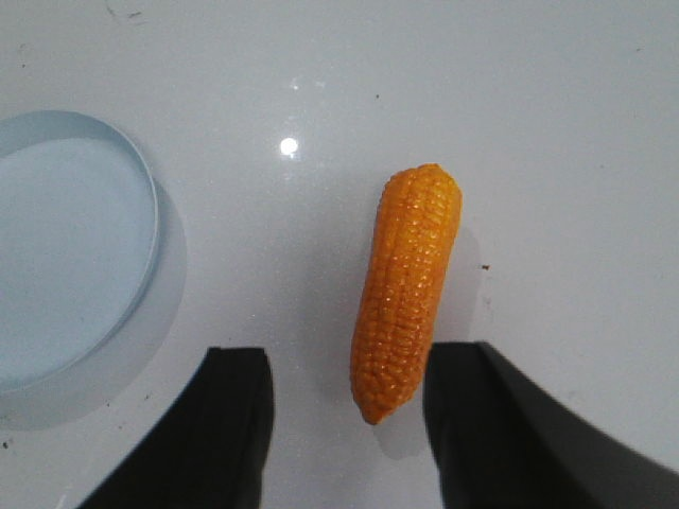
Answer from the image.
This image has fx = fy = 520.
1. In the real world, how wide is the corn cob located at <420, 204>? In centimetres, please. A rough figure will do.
About 4cm, judging by the image.
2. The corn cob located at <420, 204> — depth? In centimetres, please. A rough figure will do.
Its depth is about 27cm.
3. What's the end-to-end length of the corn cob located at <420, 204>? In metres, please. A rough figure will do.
Probably 0.13m.
